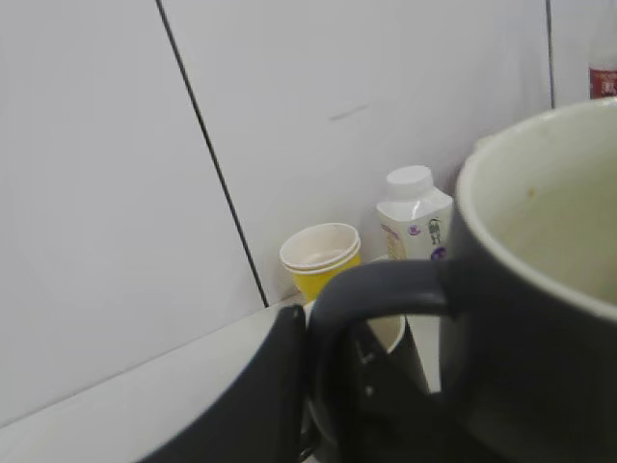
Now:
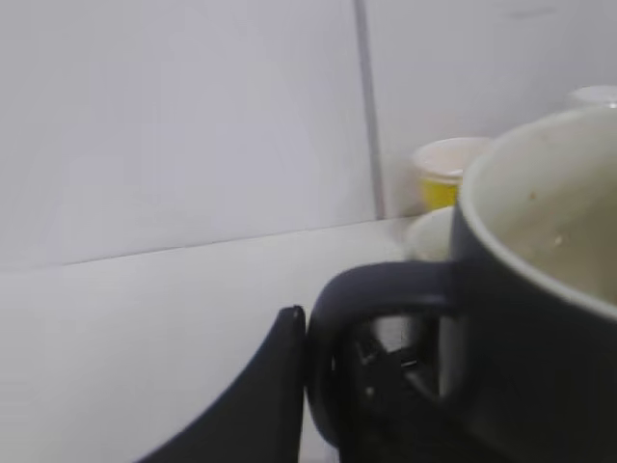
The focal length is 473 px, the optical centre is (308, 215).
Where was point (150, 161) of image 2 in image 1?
[33, 317]
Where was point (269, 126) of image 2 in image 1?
[146, 254]
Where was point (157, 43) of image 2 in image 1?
[19, 210]
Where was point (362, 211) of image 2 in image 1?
[251, 303]
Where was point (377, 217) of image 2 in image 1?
[265, 304]
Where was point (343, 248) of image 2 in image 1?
[241, 344]
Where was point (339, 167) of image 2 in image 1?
[220, 271]
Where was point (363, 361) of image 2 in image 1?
on the gripper
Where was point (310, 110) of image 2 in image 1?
[182, 231]
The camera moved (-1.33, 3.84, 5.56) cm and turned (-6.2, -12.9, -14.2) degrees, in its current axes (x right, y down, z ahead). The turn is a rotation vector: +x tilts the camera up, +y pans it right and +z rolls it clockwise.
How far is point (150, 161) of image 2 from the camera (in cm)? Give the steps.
In image 1: (33, 317)
Lens distortion: small
With the camera's turn undone = (33, 317) rotated by (6.2, 12.9, 14.2) degrees = (154, 207)
Parallax in y = 207 - 161 = 46 px
Pixels from centre = 207 - 215 = -8 px
Depth = (focal length × move down - pixels from centre × move ahead) / parallax = (473 × 3.84 - (-8) × 5.56) / 46 = (1816.32 - (-44.48)) / 46 = 1860.8 / 46 = 40.5 cm
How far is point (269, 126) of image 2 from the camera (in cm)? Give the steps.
In image 1: (146, 254)
Lens distortion: small
With the camera's turn undone = (146, 254) rotated by (6.2, 12.9, 14.2) degrees = (259, 176)
Parallax in y = 176 - 126 = 50 px
Pixels from centre = 176 - 215 = -39 px
Depth = (focal length × move down - pixels from centre × move ahead) / parallax = (473 × 3.84 - (-39) × 5.56) / 50 = (1816.32 - (-216.84)) / 50 = 2033.16 / 50 = 40.7 cm
